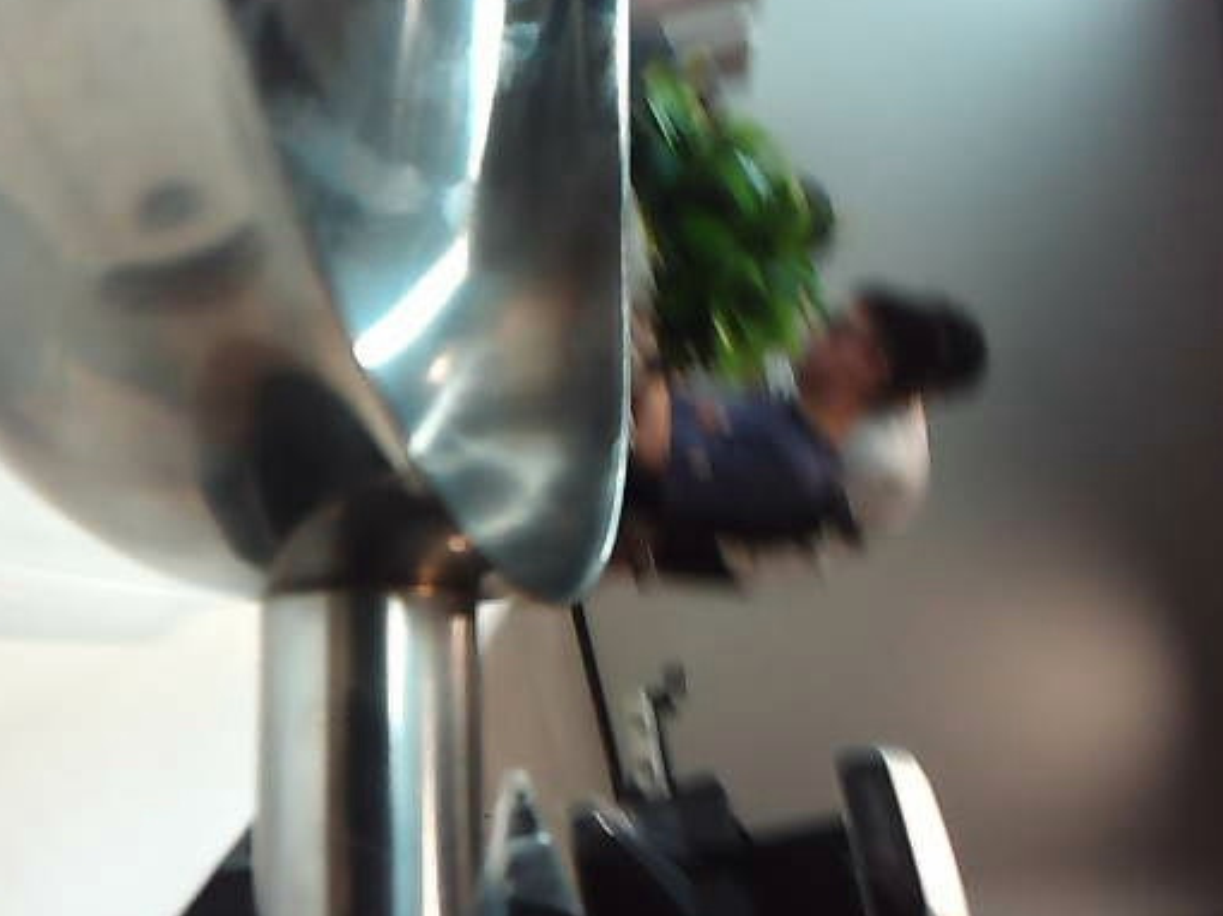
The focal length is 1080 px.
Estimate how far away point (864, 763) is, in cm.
39.5
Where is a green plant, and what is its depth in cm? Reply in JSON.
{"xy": [737, 226], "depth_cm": 87.6}
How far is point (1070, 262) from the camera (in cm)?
350.3
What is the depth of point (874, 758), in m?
0.39
